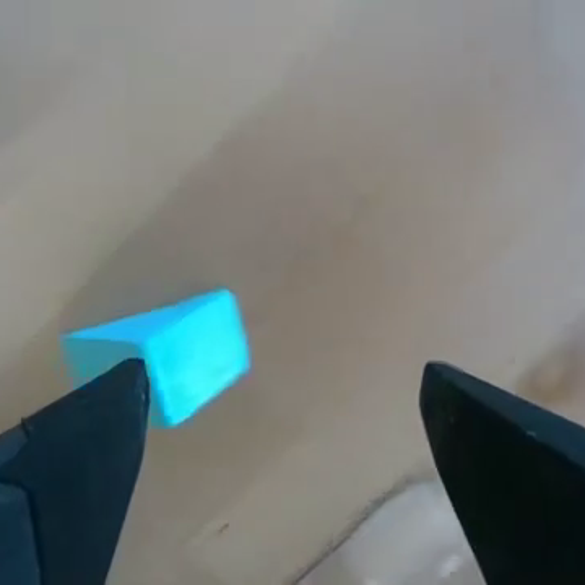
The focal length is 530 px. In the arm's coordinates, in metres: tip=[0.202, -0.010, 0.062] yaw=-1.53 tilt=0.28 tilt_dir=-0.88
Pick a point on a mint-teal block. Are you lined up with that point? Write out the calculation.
Mint-teal block: at (187, 338)
Where the gripper would land: (227, 328)
Gap right in the picture: about -0.014 m
Gap up in the picture: about 0.000 m
Picture right, in the arm's axes = (cos(yaw), sin(yaw)) = (cos(-1.53), sin(-1.53)) = (0.041, -0.999)
Picture up, in the arm's axes = (-sin(yaw), cos(yaw)) = (0.999, 0.041)
Move = gap right * picture right + gap up * picture up = -0.014 * (0.041, -0.999) + 0.000 * (0.999, 0.041) = (-0.001, 0.014) m
Goal = tip + move = (0.202, -0.010) + (-0.001, 0.014) = (0.201, 0.004) m
Distance to move = sqrt((-0.001)^2 + 0.014^2) = 0.014 m
Lined up (within 0.02 m)? 0.014 < 0.02, so yes
